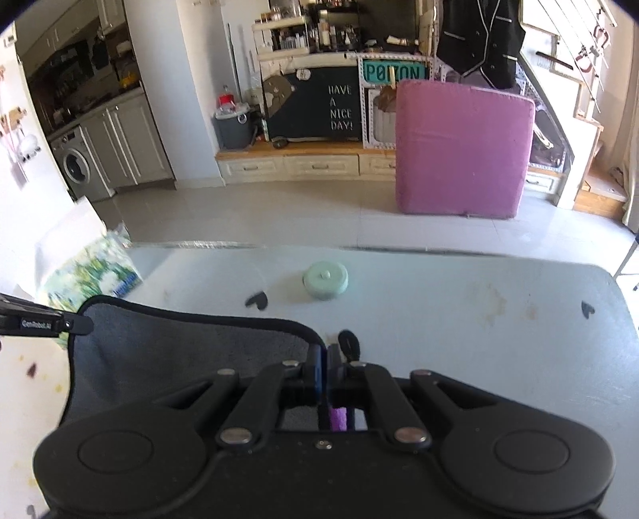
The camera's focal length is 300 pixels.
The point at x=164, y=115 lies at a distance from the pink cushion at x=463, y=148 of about 6 ft.
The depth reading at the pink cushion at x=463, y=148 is 4 ft.
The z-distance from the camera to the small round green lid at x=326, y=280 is 1 ft.
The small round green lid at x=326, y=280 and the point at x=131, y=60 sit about 8 ft from each other.
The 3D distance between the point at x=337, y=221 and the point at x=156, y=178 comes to 5 ft.
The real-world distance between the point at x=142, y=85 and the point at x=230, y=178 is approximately 3 ft.
